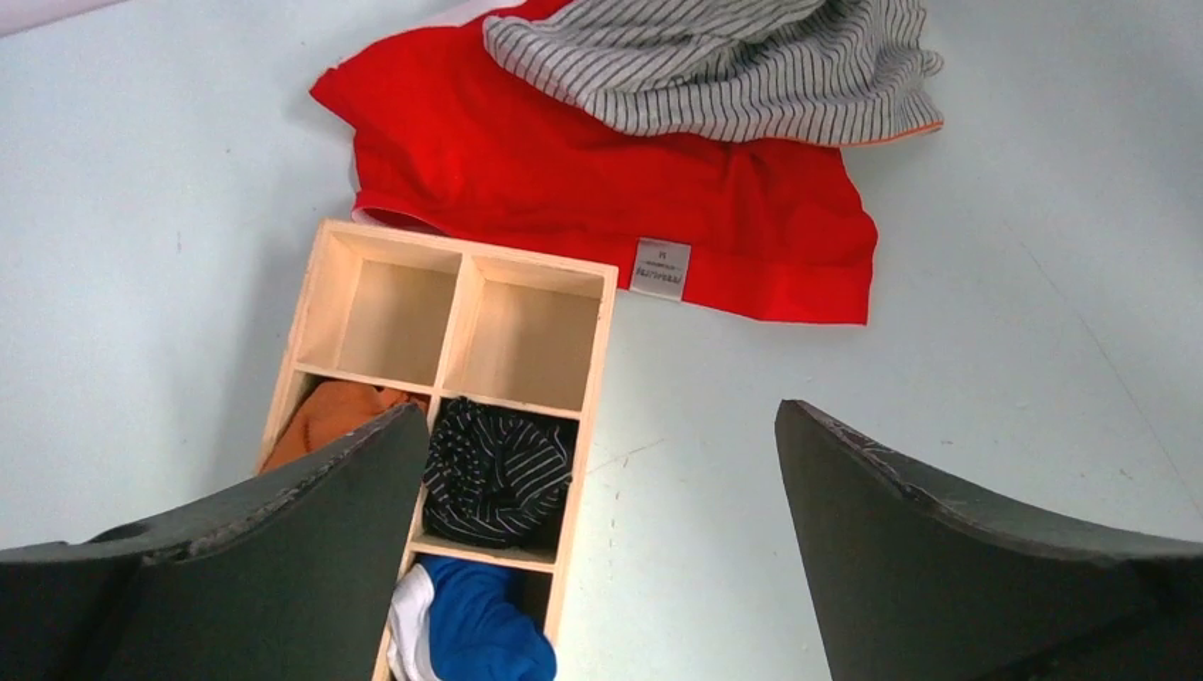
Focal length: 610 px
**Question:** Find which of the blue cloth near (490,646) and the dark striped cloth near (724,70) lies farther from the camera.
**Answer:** The dark striped cloth.

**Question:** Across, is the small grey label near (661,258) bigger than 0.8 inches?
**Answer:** yes

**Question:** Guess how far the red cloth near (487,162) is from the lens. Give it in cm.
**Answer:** 37.5 centimeters, roughly.

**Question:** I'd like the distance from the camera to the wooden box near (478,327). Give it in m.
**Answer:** About 0.364 meters from the camera.

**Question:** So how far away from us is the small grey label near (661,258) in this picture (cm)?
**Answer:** About 37.2 centimeters from the camera.

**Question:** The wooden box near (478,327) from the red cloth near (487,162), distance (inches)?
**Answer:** 4.0 inches

